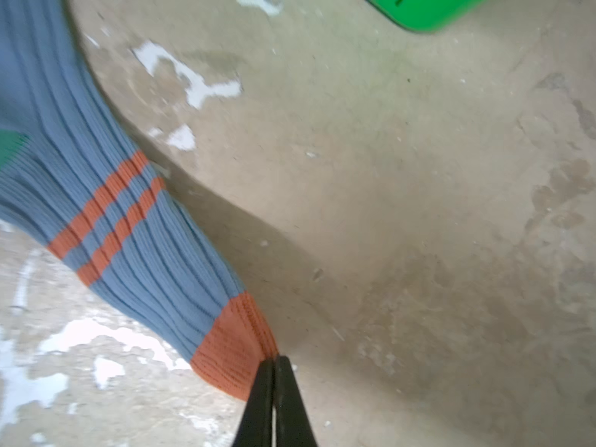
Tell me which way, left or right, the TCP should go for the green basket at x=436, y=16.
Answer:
Right.
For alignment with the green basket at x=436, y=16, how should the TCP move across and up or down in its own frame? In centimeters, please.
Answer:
Right by 9.8cm, up by 12.5cm.
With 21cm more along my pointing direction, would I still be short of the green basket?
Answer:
No.
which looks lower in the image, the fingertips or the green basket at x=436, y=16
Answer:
The fingertips.
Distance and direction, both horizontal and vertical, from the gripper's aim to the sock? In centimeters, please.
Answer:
Left by 12.3cm, up by 5.9cm.
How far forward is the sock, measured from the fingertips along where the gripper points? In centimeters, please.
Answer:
~7.0cm.
